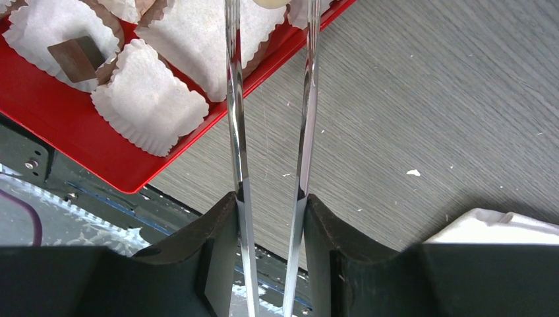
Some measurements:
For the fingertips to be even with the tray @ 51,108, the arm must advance 3.0 inches.
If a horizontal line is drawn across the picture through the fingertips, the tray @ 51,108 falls above it.
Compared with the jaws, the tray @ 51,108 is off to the left.
